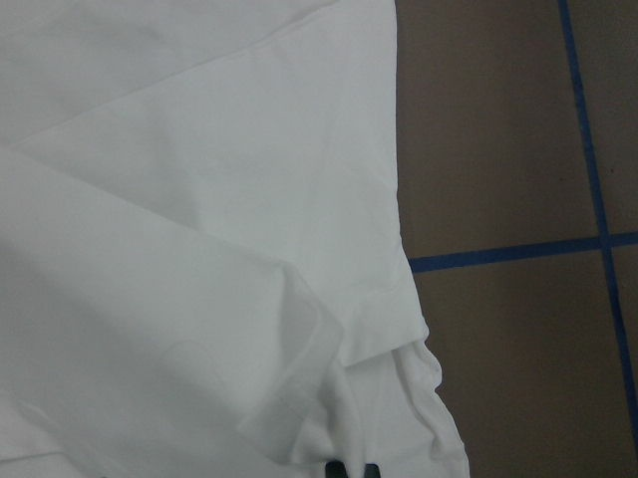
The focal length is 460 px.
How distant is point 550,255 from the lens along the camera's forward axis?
34.7 centimetres

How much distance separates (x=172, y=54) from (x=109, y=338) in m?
0.170

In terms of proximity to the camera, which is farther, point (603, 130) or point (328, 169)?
point (603, 130)

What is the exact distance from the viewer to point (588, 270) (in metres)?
0.356

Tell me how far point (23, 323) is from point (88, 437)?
6.1 centimetres

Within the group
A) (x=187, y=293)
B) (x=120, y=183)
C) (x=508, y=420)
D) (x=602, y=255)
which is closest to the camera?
(x=187, y=293)

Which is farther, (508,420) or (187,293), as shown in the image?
(508,420)

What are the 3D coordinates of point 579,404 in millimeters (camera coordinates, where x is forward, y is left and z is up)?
(339, -191, -120)

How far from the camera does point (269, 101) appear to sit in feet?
0.961

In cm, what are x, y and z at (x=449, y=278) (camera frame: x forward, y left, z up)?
(31.8, -8.9, -2.5)

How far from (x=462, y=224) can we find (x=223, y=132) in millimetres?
173

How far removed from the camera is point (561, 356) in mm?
339

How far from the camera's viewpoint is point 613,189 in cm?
37.4

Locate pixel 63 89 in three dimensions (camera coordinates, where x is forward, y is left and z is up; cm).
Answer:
(25.7, 14.2, 8.5)

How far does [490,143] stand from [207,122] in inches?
8.02

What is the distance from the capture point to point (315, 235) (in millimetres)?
288

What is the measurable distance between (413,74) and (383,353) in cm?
19.5

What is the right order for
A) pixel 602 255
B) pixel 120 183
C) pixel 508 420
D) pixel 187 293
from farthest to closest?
pixel 602 255 → pixel 508 420 → pixel 120 183 → pixel 187 293

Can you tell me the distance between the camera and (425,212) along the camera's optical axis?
319mm

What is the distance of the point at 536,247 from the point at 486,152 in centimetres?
7.9

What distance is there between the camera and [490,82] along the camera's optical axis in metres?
0.349

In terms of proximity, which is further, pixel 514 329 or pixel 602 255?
pixel 602 255

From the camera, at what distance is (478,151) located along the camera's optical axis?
338 millimetres
